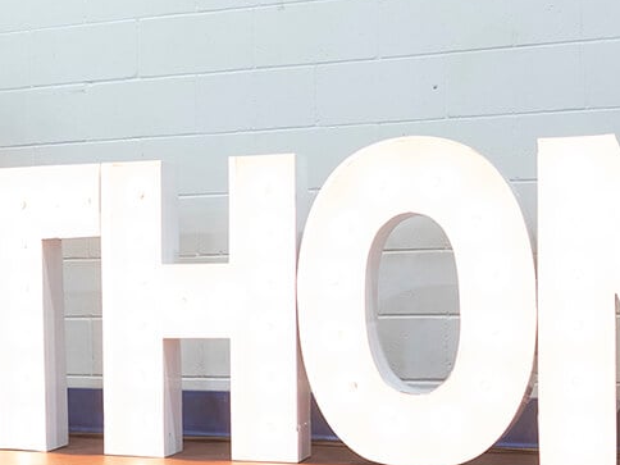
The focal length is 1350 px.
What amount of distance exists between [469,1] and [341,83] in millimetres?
381

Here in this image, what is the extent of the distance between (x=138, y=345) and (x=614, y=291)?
1093 mm

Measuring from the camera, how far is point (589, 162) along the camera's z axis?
3010 mm

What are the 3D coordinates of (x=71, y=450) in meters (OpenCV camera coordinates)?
(-0.60, 0.55, 3.39)

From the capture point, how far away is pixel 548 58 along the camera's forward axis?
11.3 ft

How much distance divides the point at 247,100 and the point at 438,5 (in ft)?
1.82

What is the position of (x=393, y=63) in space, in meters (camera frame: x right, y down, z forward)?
(0.21, -0.44, 3.53)

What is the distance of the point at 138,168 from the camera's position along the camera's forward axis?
129 inches

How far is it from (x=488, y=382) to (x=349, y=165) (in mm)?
573

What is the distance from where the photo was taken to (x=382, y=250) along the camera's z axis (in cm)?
345

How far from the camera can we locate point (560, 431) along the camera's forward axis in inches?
119

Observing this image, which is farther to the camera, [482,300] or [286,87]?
[286,87]

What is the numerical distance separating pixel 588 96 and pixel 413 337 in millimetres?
742

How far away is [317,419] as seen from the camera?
11.8ft

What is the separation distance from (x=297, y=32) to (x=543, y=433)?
1.24m

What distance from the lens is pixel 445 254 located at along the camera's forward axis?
352cm

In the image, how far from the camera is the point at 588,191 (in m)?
3.01

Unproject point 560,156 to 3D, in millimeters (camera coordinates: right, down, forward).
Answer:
(536, -165, 3029)

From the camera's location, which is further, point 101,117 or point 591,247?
point 101,117

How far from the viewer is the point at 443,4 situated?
350 centimetres
